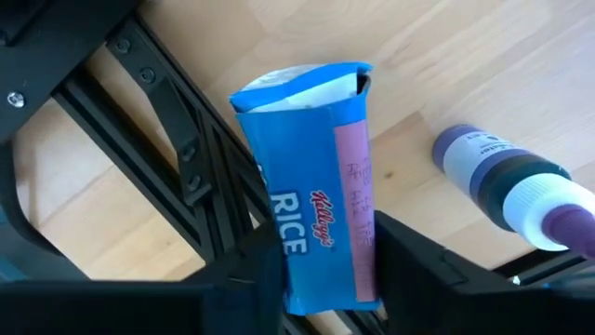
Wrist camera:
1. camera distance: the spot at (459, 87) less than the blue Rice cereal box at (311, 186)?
No
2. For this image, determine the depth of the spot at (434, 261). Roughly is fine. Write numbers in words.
Sixty-seven millimetres
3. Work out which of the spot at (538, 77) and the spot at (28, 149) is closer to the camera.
The spot at (538, 77)
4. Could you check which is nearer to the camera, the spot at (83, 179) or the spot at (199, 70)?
The spot at (199, 70)
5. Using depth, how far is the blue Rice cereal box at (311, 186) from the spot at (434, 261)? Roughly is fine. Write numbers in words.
Thirty-three millimetres
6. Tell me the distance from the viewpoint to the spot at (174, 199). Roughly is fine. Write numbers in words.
Two hundred eight millimetres
